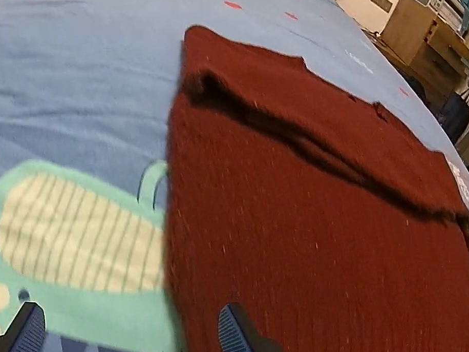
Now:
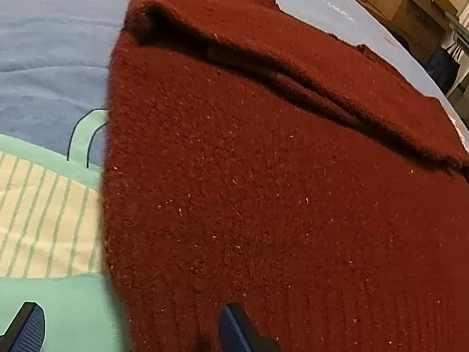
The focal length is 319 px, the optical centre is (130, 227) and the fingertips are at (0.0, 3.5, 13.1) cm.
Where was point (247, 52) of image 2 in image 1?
[279, 119]
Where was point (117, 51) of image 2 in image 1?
[176, 111]
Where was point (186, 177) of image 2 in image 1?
[229, 223]
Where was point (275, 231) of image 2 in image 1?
[292, 269]
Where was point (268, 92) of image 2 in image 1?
[293, 154]
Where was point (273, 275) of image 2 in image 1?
[288, 302]
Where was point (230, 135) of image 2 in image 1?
[261, 190]
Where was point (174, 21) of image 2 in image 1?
[223, 88]
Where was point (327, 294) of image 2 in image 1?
[328, 320]
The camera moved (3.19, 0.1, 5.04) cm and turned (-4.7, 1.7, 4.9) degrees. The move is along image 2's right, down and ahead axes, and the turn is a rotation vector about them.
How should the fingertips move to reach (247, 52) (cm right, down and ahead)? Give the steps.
Match in image 1: (279, 119)
Lens distortion: too large to triangulate
Depth by eye ~ 20.6 cm
Right of the camera ~ 8.9 cm
Down from the camera ~ -13.4 cm
From the fingertips = (right, down, depth) - fingertips = (8.9, -13.4, 20.6) - (0.0, 3.5, 13.1) = (8.9, -16.9, 7.5) cm
If I closed now, would that point be between the fingertips? no
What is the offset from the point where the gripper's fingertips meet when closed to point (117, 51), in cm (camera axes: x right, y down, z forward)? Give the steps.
Match in image 1: (176, 111)
Lens distortion: too large to triangulate
Depth by eye ~ 21.1 cm
Right of the camera ~ -1.0 cm
Down from the camera ~ -13.0 cm
From the fingertips = (right, down, depth) - fingertips = (-1.0, -13.0, 21.1) - (0.0, 3.5, 13.1) = (-1.0, -16.5, 8.0) cm
If I closed now, would that point be between the fingertips? no
